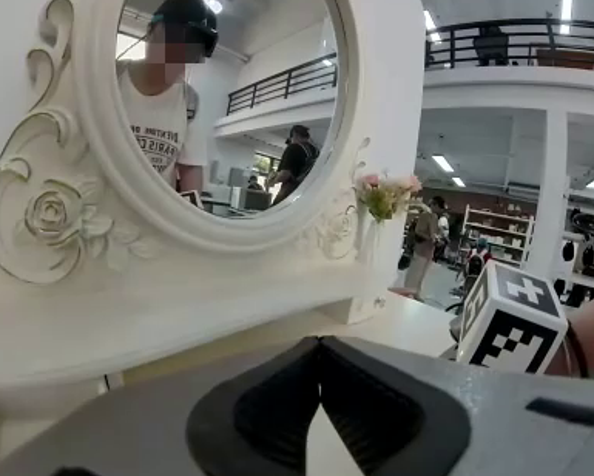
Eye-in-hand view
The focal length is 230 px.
Roughly how far is point x=360, y=178 from point x=165, y=269 in the actual scene? A rough figure will do.
The vector from point x=360, y=178 to point x=165, y=269 has a length of 47 centimetres.
Q: distance between point x=295, y=435 and point x=388, y=115? A rough figure will do.
Point x=388, y=115 lies at a distance from point x=295, y=435 of about 75 centimetres.
depth from camera for point x=165, y=269
A rough figure will do.
By my estimate, point x=165, y=269 is 30 centimetres from the camera.
Distance between point x=168, y=209 and point x=397, y=167 please
A rough figure will do.
Measured point to point, point x=168, y=209 and point x=397, y=167 are 73 centimetres apart.
From the camera's point of view, is point x=388, y=115 more than 98 centimetres away?
no
What's the range from the camera to point x=168, y=209? A rough figure will do.
The scene depth at point x=168, y=209 is 27 centimetres.
So how far away from us is point x=295, y=435 in this picture? A rough figure will do.
The distance from the camera to point x=295, y=435 is 8 centimetres.
